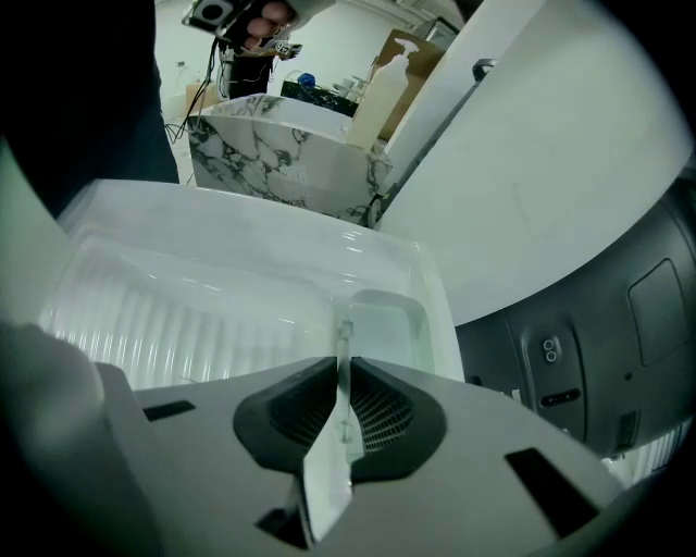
Which is closest to the camera between the point at [272, 153] and the point at [256, 209]?
Answer: Of the point at [272, 153] and the point at [256, 209], the one in front from the camera's view is the point at [256, 209].
Where along the depth axis is the point at [302, 384], counting from the camera?
Answer: The camera is separated from the point at [302, 384] by 2.8 inches.
how far the point at [465, 347] from the point at [302, 384]
Answer: A string stretched from the point at [465, 347] to the point at [302, 384] would measure 17.8 inches.
Estimate the camera's range to the point at [465, 347].
Answer: Seen from the camera, the point at [465, 347] lies at a depth of 13.9 inches.
How far away does the point at [393, 209] sit from the point where this was shot?
Answer: From where the picture was taken, the point at [393, 209] is about 11.5 inches away.
Does the point at [475, 339] lie farther from the camera than the point at [482, 197]? Reply YES or NO.
Answer: YES.
Estimate how far the point at [482, 197] lies from the point at [272, 153] in the physical scene.
Answer: The segment joining the point at [272, 153] and the point at [482, 197] has a length of 14.6 inches.
